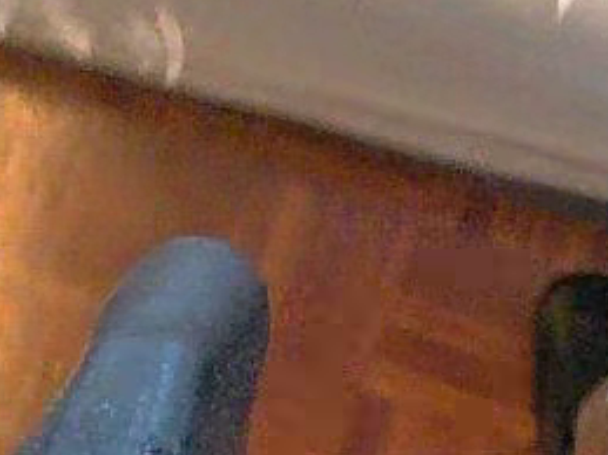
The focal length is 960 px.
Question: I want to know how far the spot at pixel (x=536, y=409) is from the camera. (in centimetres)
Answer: Maybe 65.8 cm.

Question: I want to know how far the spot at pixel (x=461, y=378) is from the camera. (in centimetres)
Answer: Maybe 66.3 cm.

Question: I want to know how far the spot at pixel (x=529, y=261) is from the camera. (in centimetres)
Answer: Maybe 65.6 cm.

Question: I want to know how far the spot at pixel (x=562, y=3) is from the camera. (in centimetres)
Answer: Maybe 27.7 cm.

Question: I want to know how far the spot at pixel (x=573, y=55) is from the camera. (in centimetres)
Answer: Maybe 29.7 cm.

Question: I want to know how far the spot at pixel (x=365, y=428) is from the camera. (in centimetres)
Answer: Maybe 67.2 cm.

